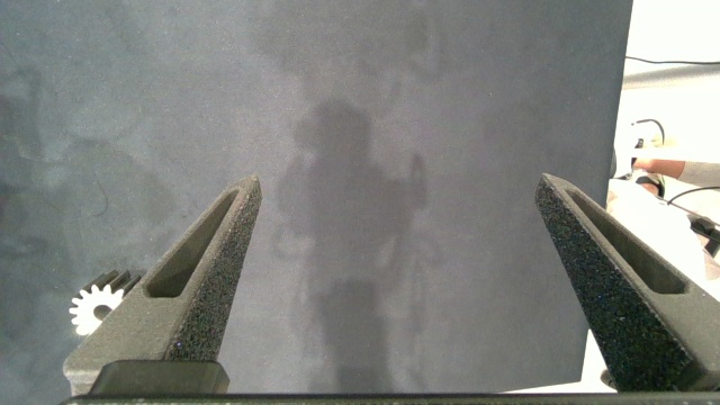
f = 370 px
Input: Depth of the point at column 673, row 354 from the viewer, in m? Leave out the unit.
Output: 0.068
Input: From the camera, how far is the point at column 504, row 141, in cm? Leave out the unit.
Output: 33.2
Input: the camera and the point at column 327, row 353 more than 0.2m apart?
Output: Yep.
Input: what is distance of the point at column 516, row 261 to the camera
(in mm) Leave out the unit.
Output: 363
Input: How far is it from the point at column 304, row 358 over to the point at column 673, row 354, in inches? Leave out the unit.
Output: 13.4
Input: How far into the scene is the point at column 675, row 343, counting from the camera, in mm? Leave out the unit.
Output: 67
